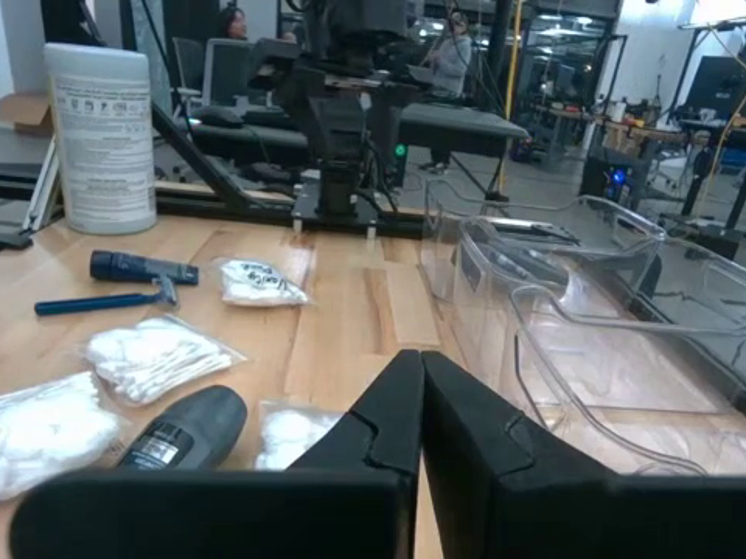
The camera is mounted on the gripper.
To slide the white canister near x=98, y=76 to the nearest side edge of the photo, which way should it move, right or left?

Left

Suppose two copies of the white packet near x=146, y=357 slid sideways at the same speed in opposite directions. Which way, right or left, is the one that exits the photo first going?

Left

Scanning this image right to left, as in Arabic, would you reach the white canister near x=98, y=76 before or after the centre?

After

